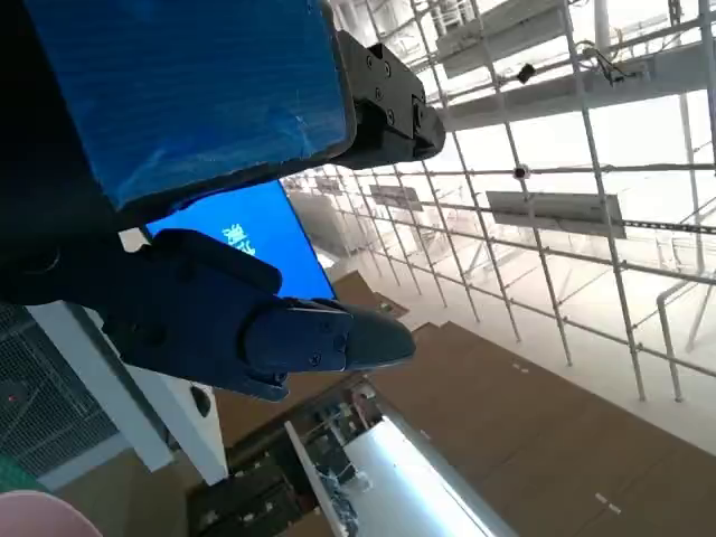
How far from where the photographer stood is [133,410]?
85.9 centimetres

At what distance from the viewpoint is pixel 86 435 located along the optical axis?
934mm
